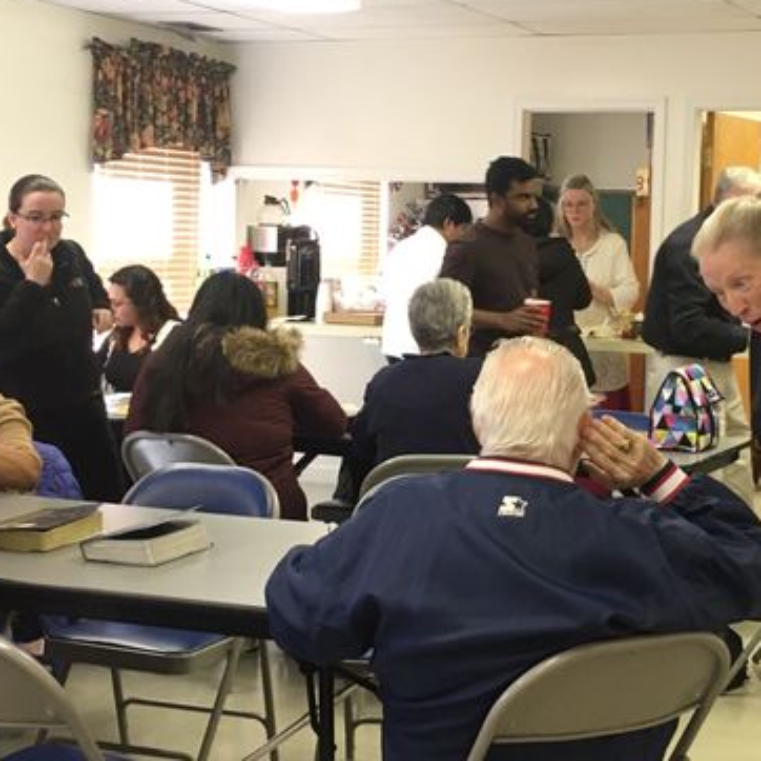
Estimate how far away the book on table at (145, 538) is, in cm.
245.5
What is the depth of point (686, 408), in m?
3.979
